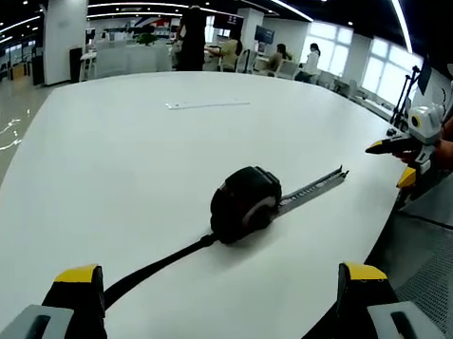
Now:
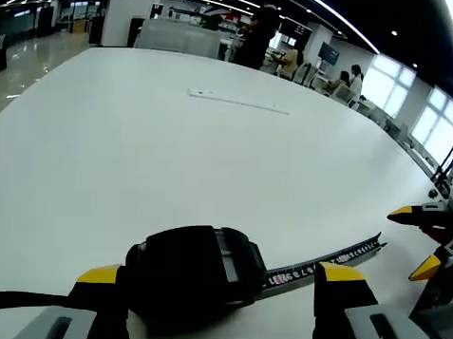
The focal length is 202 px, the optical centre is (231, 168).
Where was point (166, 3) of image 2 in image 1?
[97, 26]
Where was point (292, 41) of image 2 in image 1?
[227, 32]
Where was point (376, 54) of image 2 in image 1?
[310, 22]
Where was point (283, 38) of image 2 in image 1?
[218, 32]
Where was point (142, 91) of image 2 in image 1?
[134, 115]
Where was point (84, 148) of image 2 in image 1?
[120, 166]
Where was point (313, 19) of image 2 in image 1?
[243, 5]
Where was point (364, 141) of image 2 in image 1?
[314, 107]
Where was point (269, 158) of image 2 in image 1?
[248, 138]
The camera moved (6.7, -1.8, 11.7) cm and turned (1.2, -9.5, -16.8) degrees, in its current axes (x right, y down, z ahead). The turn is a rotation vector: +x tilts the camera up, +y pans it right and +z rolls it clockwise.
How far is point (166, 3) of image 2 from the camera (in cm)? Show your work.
Same point in image 1: (97, 26)
Lens distortion: too large to triangulate
Depth by eye ~ 407.2 cm
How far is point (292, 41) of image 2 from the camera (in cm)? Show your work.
Same point in image 1: (227, 32)
Lens distortion: too large to triangulate
Depth by eye ~ 461.6 cm
